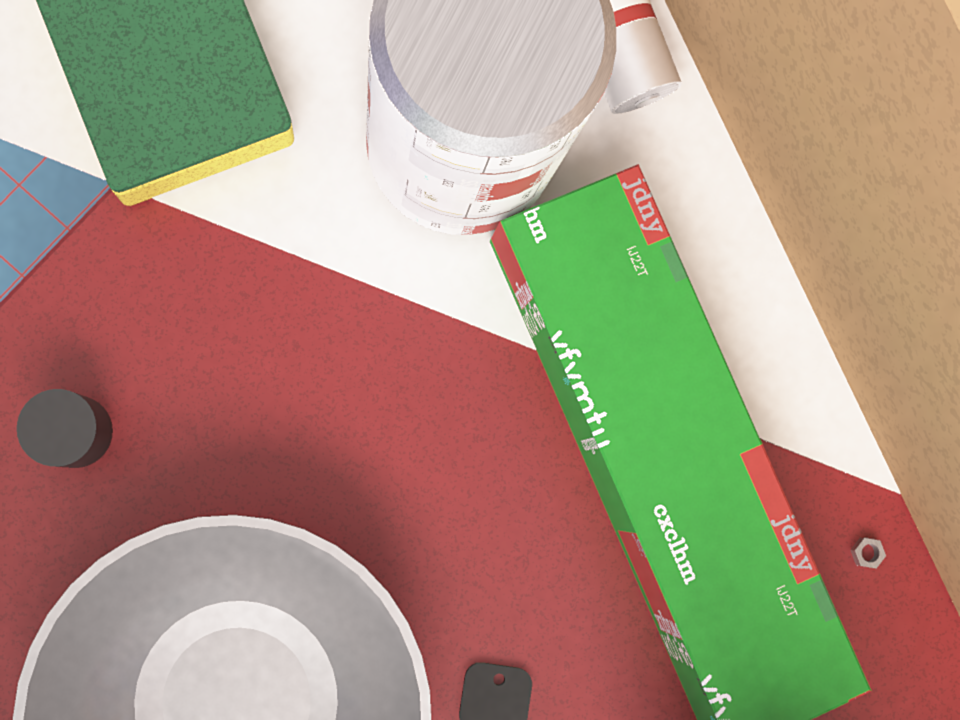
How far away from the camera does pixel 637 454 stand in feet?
1.452

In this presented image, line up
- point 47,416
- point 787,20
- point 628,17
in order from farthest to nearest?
1. point 628,17
2. point 47,416
3. point 787,20

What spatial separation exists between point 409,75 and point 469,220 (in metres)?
0.096

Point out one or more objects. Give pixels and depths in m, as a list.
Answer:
- battery (639, 59): 0.468 m
- can (480, 102): 0.364 m

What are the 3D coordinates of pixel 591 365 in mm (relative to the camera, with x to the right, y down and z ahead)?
(35, 2, 444)

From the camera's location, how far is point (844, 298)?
461mm

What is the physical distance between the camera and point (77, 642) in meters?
0.435

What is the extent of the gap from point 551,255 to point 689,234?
0.225ft

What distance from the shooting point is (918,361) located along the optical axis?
42.7cm

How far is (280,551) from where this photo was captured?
44.3cm

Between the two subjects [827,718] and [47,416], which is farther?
[827,718]

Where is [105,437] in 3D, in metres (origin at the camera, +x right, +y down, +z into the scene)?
(-0.123, 0.025, 0.457)

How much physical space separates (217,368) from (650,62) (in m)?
0.179

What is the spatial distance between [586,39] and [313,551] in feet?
0.582

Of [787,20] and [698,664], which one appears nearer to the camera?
[787,20]

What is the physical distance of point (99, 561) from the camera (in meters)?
0.419

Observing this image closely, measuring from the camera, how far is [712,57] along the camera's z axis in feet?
1.570

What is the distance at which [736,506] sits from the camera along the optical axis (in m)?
0.444
